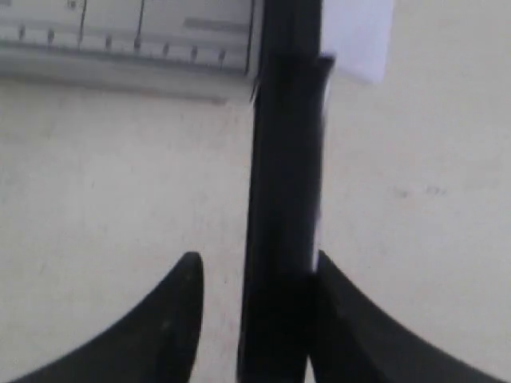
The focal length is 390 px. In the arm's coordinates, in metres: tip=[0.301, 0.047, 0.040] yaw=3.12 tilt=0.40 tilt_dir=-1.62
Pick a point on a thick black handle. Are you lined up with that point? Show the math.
Thick black handle: pixel (279, 159)
Going straight down, the gripper lands at: (252, 279)
Offset right in the picture: about 0.004 m
Offset up in the picture: about 0.034 m
Picture right, in the arm's axes = (cos(yaw), sin(yaw)) = (cos(3.12), sin(3.12)) = (-1.000, 0.022)
Picture up, in the arm's axes = (-sin(yaw), cos(yaw)) = (-0.022, -1.000)
Move = offset right * picture right + offset up * picture up = 0.004 * (-1.000, 0.022) + 0.034 * (-0.022, -1.000) = (-0.005, -0.034) m
Target = tip + move = (0.301, 0.047) + (-0.005, -0.034) = (0.296, 0.013) m
Length of the move = sqrt((-0.005)^2 + (-0.034)^2) = 0.034 m
Lined up (within 0.02 m)? 0.034 >= 0.02, so no
